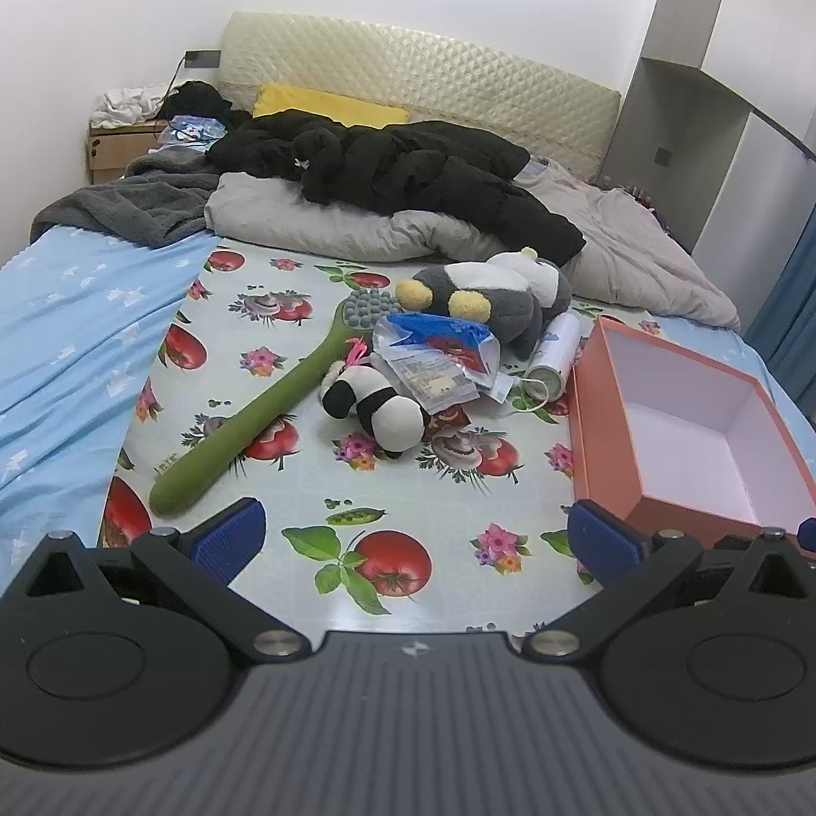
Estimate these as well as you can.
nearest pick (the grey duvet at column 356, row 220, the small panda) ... small panda
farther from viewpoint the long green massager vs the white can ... white can
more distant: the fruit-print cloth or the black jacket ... black jacket
